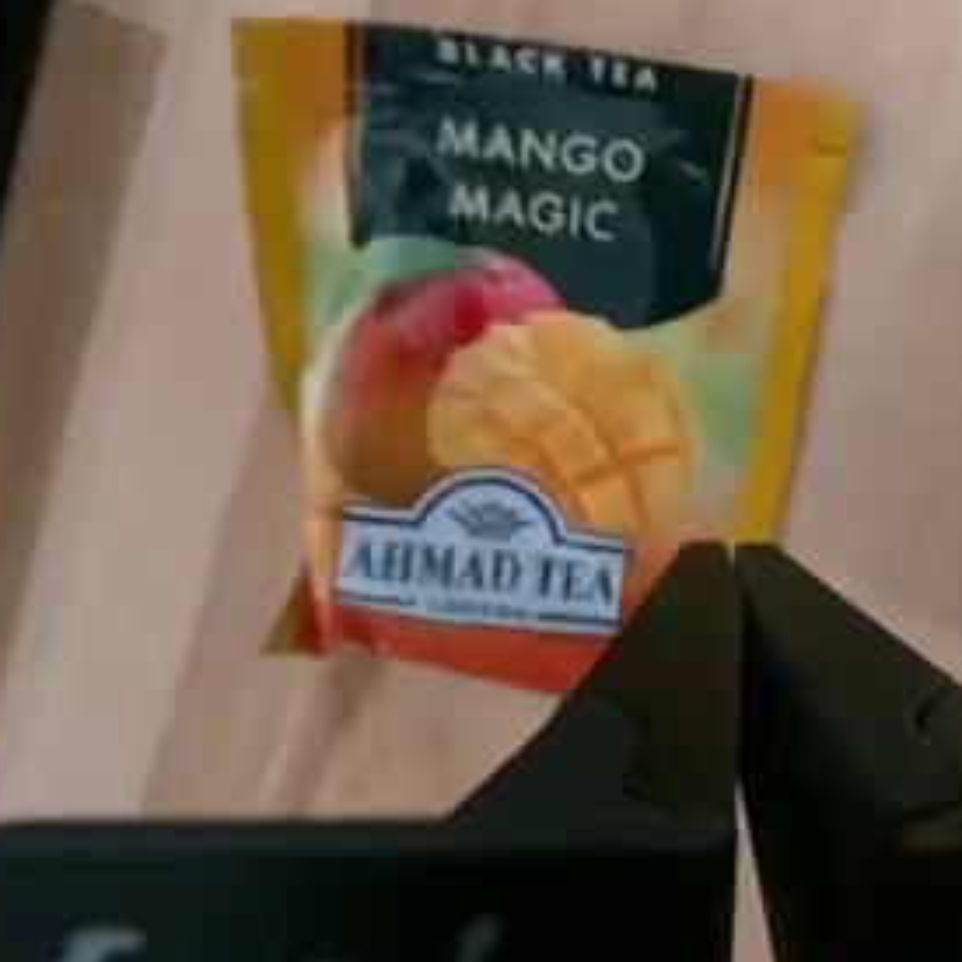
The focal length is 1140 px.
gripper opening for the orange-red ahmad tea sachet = 0.06 m
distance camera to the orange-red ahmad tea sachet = 0.12 m
